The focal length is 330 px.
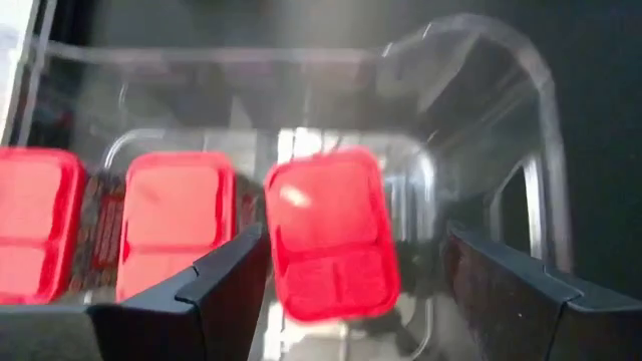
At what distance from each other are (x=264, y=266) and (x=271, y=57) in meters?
0.188

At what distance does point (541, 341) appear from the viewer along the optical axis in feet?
0.207

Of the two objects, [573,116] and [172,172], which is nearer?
[172,172]

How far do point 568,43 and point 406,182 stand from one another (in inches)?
5.93

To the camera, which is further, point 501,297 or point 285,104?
point 285,104

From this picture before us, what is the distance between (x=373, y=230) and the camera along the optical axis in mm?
128

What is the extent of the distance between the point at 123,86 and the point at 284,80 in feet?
0.407

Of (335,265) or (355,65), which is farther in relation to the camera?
(355,65)

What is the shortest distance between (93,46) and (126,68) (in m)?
0.035

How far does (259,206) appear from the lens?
175 mm

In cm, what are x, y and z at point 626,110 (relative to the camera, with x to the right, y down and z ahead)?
(20.1, -4.9, 21.3)

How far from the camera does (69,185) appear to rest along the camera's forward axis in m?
0.141

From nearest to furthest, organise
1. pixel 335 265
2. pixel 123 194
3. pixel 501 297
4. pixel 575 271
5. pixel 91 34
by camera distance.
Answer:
pixel 501 297, pixel 335 265, pixel 123 194, pixel 575 271, pixel 91 34

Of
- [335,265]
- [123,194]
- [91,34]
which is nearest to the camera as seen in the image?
[335,265]

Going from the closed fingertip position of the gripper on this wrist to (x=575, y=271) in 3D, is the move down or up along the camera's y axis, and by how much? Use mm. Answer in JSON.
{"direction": "down", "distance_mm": 35}

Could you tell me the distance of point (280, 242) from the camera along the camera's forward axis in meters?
0.129

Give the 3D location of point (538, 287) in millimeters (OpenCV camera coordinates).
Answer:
(42, 20, 64)

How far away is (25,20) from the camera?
24.1cm

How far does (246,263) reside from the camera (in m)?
0.081

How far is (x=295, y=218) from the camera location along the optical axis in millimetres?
131

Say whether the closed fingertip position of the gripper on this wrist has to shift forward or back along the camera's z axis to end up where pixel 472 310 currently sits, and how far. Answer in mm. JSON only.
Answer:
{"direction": "back", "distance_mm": 23}

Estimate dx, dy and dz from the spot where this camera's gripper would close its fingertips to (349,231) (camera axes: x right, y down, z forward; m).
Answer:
(0.000, 0.000, 0.019)

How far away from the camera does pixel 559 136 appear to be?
21.4 centimetres

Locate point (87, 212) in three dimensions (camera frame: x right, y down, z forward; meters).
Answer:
(-0.110, 0.013, 0.150)

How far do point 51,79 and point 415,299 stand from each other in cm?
30.3

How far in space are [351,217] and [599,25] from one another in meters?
0.238

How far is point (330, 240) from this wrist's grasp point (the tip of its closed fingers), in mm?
20
